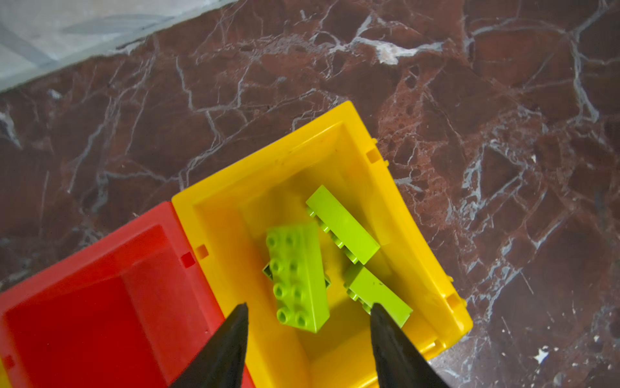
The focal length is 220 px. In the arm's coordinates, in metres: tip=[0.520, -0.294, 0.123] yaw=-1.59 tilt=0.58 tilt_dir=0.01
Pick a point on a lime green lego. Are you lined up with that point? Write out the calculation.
Lime green lego: pixel (299, 275)
Where the gripper would land: (308, 281)
Gap right in the image ~ -0.006 m
Gap up in the image ~ 0.004 m
Image right, in the arm's axes = (cos(yaw), sin(yaw)) = (cos(-1.59), sin(-1.59)) = (-0.019, -1.000)
Image up, in the arm's axes = (-sin(yaw), cos(yaw)) = (1.000, -0.019)
Move = gap right * image right + gap up * image up = -0.006 * (-0.019, -1.000) + 0.004 * (1.000, -0.019) = (0.004, 0.006) m
Goal = tip + move = (0.520, -0.294) + (0.004, 0.006) = (0.524, -0.288) m
Distance to move = sqrt(0.004**2 + 0.006**2) = 0.007 m
Lined up (within 0.02 m)? 0.007 < 0.02, so yes
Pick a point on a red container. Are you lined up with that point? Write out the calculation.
Red container: pixel (100, 302)
Where the gripper would land: (308, 281)
Gap right in the image ~ -0.171 m
Gap up in the image ~ -0.021 m
Image right, in the arm's axes = (cos(yaw), sin(yaw)) = (cos(-1.59), sin(-1.59)) = (-0.019, -1.000)
Image up, in the arm's axes = (-sin(yaw), cos(yaw)) = (1.000, -0.019)
Move = gap right * image right + gap up * image up = -0.171 * (-0.019, -1.000) + (-0.021) * (1.000, -0.019) = (-0.018, 0.171) m
Goal = tip + move = (0.520, -0.294) + (-0.018, 0.171) = (0.502, -0.123) m
Distance to move = sqrt((-0.018)**2 + 0.171**2) = 0.172 m
Lined up (within 0.02 m)? 0.172 >= 0.02, so no
